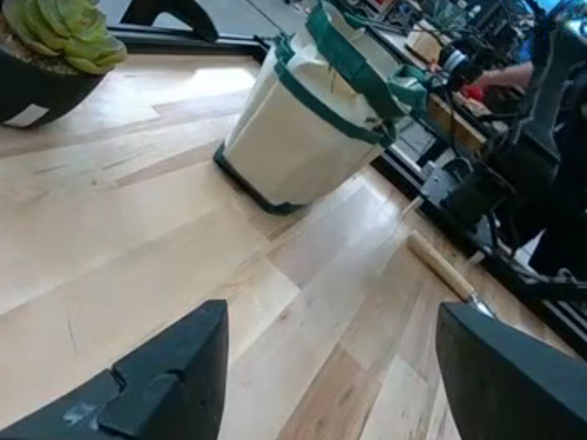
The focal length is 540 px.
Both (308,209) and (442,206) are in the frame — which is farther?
(442,206)

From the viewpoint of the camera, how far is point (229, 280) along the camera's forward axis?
13.93 inches

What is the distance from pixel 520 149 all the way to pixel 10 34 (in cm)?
57.7

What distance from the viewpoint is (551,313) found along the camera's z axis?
74.6 cm

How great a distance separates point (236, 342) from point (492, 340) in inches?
9.65

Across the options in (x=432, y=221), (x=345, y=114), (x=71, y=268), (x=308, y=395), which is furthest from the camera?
(x=432, y=221)

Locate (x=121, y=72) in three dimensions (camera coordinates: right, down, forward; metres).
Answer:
(-0.150, -0.128, 0.473)

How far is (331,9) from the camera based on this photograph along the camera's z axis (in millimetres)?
456

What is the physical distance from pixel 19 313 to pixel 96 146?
15.9 cm

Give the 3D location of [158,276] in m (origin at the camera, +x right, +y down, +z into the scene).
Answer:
(-0.079, 0.033, 0.314)

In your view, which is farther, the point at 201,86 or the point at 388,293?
the point at 201,86

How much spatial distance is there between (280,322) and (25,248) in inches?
6.37

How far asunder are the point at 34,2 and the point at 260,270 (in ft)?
0.705

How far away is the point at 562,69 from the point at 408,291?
0.425 meters

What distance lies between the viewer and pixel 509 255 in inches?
30.17

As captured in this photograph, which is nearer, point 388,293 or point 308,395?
point 308,395

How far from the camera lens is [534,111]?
0.687m

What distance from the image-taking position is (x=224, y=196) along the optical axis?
429mm

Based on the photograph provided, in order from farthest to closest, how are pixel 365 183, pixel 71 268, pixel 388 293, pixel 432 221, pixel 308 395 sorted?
pixel 432 221 > pixel 365 183 > pixel 388 293 > pixel 308 395 > pixel 71 268

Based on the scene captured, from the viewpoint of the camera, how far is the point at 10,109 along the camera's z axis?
1.052 feet

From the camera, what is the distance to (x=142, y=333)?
0.909 feet

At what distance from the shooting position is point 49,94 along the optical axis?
0.321 m

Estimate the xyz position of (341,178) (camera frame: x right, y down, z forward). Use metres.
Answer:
(0.041, -0.035, 0.465)
